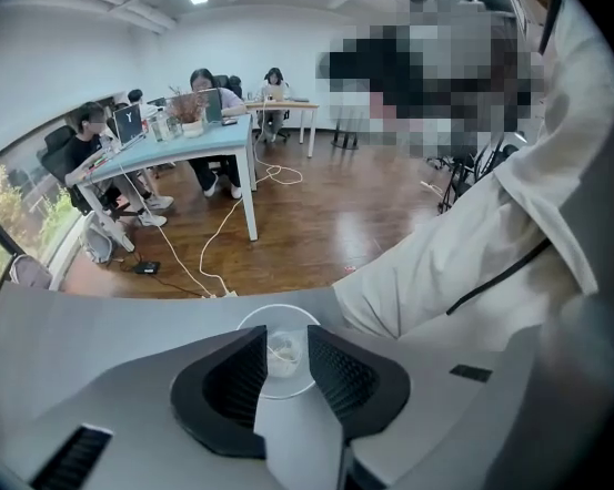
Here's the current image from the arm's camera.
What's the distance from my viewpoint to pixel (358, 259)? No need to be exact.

124 cm

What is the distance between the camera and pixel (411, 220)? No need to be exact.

168 cm

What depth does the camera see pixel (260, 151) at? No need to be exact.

235 cm

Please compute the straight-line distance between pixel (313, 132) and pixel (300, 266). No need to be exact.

199 cm

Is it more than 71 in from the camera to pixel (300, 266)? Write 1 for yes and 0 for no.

0

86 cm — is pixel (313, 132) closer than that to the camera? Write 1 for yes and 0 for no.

0

